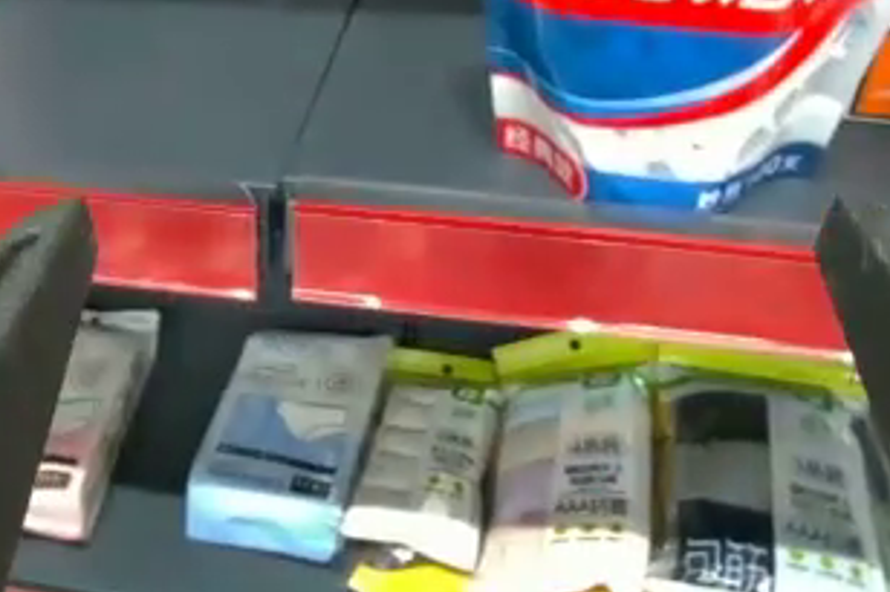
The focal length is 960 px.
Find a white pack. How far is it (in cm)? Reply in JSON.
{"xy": [114, 345], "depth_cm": 78.3}
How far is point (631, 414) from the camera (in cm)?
66.6
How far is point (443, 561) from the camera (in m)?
0.651
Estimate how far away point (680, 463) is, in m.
0.629
